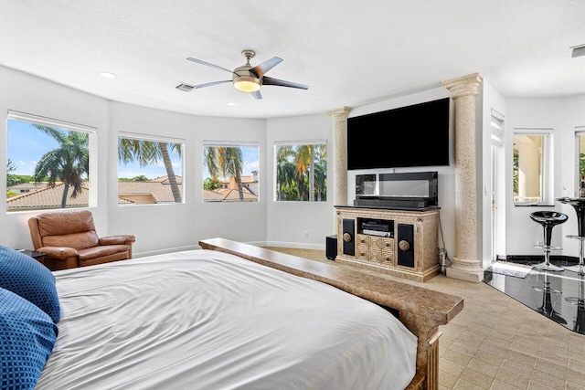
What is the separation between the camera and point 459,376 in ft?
6.17

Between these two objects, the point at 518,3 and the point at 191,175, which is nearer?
the point at 518,3

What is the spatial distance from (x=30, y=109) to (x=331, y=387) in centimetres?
466

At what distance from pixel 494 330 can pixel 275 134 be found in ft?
15.5

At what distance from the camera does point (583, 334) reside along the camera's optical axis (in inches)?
93.7

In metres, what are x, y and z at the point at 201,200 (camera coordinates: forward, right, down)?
(5.74, -1.73, 0.10)

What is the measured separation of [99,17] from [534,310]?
4631 millimetres

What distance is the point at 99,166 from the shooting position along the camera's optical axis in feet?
15.1

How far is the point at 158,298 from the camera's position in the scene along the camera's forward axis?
4.39 feet

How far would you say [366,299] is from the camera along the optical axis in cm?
139

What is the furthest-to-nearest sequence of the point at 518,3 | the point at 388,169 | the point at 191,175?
the point at 191,175, the point at 388,169, the point at 518,3

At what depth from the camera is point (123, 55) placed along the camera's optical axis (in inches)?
122

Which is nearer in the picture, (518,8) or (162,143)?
(518,8)

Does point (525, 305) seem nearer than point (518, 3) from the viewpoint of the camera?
No

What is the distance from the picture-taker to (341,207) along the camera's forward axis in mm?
4629

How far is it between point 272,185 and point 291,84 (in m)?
3.25

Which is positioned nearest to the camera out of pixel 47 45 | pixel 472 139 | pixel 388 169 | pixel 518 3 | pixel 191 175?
pixel 518 3

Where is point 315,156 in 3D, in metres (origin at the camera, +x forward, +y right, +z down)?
(5.88, 0.46, -0.75)

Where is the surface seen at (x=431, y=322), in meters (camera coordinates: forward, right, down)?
(1.18, 0.55, 0.50)

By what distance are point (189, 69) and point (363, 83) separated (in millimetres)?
2201

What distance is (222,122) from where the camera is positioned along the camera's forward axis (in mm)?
5867

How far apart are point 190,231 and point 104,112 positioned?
2.41 m

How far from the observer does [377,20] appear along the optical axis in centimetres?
249
